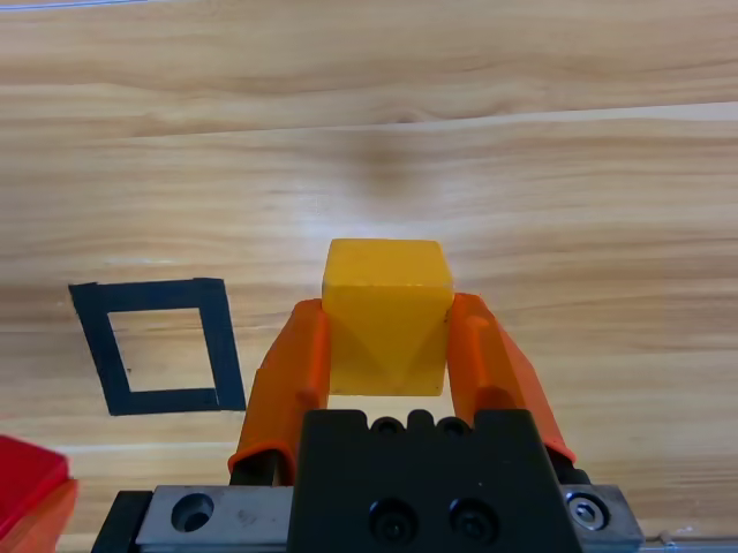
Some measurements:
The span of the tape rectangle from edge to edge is 10.2cm.
